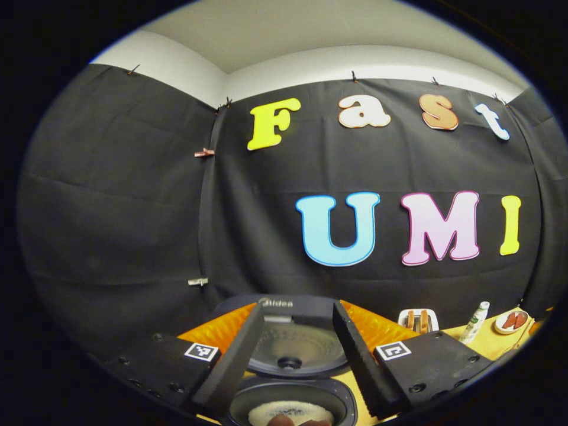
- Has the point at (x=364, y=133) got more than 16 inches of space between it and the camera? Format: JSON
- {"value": true}
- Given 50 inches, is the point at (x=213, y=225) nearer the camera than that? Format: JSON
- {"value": true}
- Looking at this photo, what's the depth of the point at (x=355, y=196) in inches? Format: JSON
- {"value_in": 26.3}
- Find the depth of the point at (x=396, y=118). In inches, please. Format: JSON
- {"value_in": 25.5}
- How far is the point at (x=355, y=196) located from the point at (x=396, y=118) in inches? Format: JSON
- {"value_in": 19.2}
